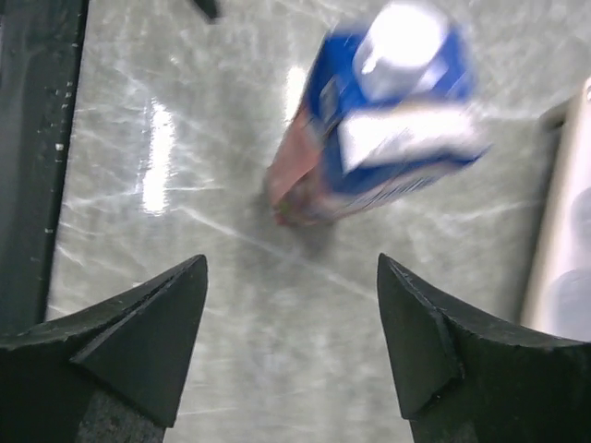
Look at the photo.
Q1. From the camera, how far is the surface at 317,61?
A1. I'd say 169 millimeters.

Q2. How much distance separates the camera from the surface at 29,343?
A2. Roughly 61 millimeters from the viewpoint.

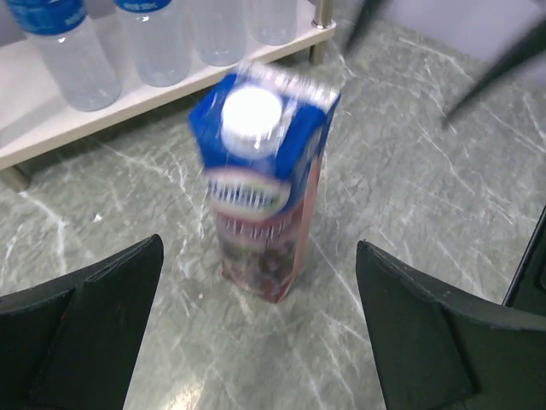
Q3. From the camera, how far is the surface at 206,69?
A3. I'd say 435 millimeters.

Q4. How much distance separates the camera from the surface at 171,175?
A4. Roughly 425 millimeters from the viewpoint.

